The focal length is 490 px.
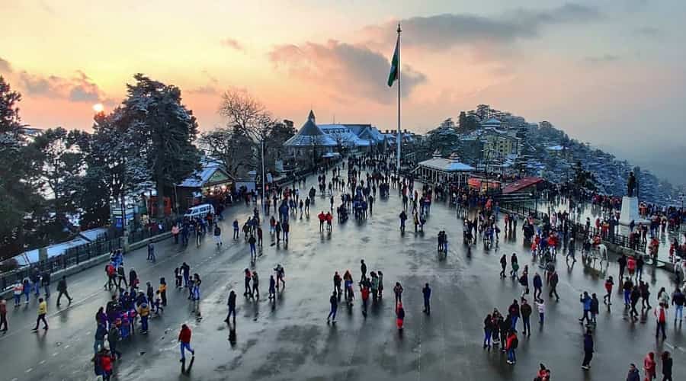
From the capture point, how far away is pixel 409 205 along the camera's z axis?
39.3m

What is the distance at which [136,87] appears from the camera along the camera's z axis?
37969 millimetres

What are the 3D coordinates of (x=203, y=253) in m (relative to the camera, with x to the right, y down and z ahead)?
(-7.32, 3.29, 25.86)

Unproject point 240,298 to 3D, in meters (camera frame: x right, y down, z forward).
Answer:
(-3.88, 4.08, 18.69)

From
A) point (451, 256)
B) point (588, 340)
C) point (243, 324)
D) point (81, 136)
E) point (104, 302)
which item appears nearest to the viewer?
point (588, 340)

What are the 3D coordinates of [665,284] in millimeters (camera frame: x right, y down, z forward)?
(12979, 3794, 19922)

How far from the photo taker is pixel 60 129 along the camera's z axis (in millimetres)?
41094

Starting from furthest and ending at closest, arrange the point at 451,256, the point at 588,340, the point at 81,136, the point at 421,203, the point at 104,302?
1. the point at 81,136
2. the point at 421,203
3. the point at 451,256
4. the point at 104,302
5. the point at 588,340

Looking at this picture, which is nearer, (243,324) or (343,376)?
(343,376)

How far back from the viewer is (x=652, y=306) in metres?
17.2

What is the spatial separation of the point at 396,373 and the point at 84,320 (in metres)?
11.2

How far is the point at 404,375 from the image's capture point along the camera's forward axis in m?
12.7

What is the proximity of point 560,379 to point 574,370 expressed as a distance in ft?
2.40

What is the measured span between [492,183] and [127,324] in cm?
3605

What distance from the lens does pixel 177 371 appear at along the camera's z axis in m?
13.1

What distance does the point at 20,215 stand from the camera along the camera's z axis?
2827cm

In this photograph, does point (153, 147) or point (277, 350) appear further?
point (153, 147)

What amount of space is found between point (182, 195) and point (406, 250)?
23.7m

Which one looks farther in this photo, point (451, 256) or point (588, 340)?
point (451, 256)

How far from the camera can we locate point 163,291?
17.9 metres

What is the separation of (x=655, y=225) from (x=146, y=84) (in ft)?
118

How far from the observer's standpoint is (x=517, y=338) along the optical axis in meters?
13.3

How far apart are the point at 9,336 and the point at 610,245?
26669mm
